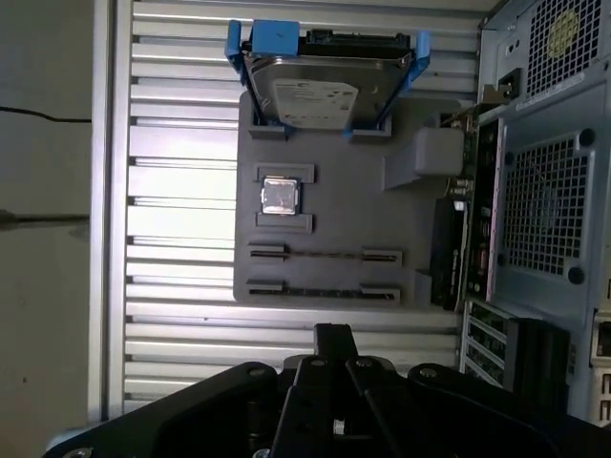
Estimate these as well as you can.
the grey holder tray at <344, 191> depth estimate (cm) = 36.5
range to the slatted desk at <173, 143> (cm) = 37.0
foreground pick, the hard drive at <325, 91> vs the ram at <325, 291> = hard drive
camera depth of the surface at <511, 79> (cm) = 32.8
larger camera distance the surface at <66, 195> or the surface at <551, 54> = surface at <66, 195>
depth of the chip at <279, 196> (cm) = 35.4
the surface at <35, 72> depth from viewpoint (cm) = 115.7
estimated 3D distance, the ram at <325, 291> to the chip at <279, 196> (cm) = 10.2
